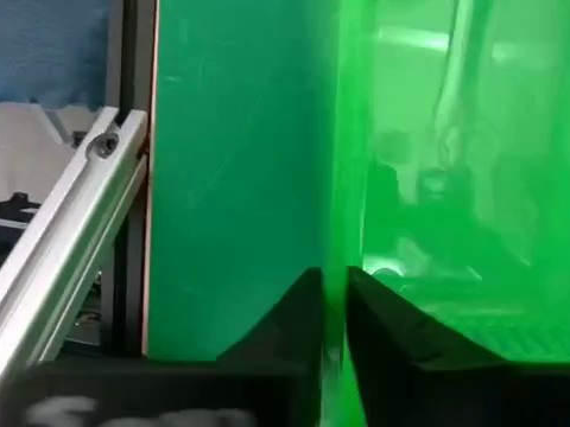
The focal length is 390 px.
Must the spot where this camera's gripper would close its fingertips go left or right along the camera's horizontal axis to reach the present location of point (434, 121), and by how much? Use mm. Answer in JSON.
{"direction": "right", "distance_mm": 42}

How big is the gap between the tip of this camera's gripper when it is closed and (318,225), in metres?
0.044

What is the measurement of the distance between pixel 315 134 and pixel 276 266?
0.055 metres

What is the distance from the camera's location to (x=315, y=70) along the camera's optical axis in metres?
0.140

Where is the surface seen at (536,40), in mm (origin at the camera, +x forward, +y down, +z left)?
(138, -63, -92)

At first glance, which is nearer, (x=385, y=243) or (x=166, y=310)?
(x=385, y=243)

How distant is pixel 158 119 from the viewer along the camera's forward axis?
0.153 metres

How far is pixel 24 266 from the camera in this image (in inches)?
5.64

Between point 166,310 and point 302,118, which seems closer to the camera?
point 302,118

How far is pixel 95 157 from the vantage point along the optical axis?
0.513 ft

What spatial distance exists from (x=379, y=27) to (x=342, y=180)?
5.5cm

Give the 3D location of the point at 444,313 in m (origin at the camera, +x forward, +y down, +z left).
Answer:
(0.148, 0.039, -0.062)

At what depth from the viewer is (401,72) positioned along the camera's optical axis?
137 millimetres

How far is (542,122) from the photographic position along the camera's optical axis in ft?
0.469

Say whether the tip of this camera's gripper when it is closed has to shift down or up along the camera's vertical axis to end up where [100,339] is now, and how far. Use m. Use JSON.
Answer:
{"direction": "down", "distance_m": 0.038}

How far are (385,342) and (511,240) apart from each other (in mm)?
103

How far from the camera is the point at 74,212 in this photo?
0.500 feet

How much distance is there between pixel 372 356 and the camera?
0.079 m

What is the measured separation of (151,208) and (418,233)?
107 millimetres

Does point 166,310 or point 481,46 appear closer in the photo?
point 481,46

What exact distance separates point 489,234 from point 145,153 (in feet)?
0.464

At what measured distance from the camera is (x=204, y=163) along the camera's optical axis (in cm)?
15.2

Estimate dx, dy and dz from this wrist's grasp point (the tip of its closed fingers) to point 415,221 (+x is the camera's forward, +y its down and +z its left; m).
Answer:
(0.035, -0.016, -0.036)

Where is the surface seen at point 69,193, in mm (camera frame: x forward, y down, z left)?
(153, -8, 85)

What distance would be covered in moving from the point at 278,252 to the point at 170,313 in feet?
0.182
